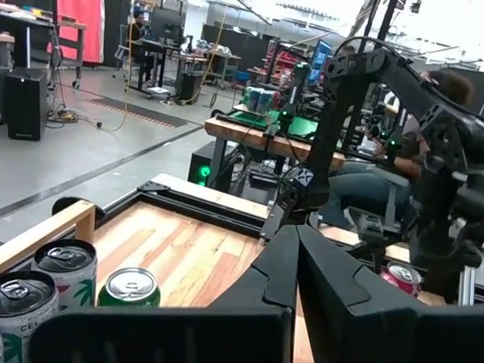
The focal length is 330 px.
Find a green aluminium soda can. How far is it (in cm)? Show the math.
Pixel: (130, 288)
Endpoints: (103, 286), (157, 286)
Size in pixels = 157 - 103 = 54 px
Actual size ≈ 5.5 cm
Distance from the camera = focal length · actual size / size in pixels = 330 · 5.5 / 54 = 33.6 cm
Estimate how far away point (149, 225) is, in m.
0.696
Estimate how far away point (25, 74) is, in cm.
296.8
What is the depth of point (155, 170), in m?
3.049
